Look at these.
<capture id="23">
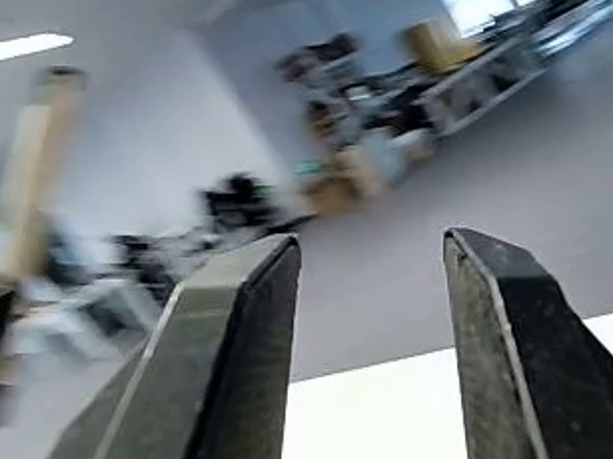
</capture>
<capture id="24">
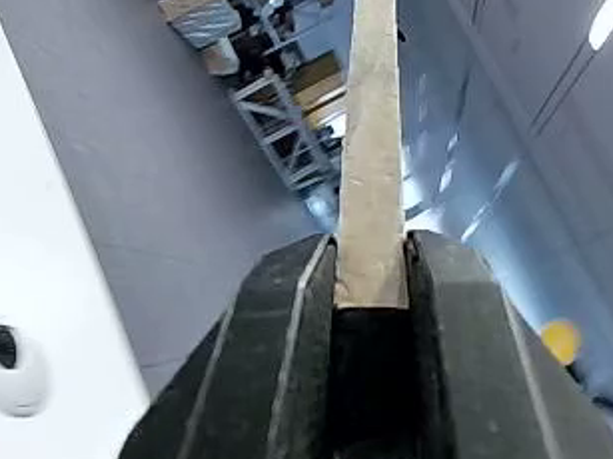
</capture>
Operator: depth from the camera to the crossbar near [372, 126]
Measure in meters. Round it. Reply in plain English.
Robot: Roughly 0.11 meters from the viewpoint.
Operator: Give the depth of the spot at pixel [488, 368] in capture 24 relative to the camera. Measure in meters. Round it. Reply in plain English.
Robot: Maybe 0.06 meters.
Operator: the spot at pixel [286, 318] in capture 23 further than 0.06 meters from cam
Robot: Yes.
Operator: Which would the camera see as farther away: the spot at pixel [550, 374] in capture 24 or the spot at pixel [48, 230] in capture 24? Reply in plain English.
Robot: The spot at pixel [48, 230] in capture 24, I'd say.
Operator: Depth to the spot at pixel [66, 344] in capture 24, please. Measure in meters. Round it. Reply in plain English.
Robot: It's about 0.42 meters away.
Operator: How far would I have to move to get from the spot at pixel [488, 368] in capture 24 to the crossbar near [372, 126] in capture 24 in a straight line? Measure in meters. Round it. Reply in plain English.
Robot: They're about 0.06 meters apart.
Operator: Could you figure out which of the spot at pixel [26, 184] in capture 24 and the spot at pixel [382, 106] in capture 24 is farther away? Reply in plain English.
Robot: The spot at pixel [26, 184] in capture 24 is further.
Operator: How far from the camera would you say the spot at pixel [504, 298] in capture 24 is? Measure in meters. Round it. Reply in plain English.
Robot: Estimated at 0.07 meters.
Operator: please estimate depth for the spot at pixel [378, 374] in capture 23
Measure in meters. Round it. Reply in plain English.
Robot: That's 0.62 meters.
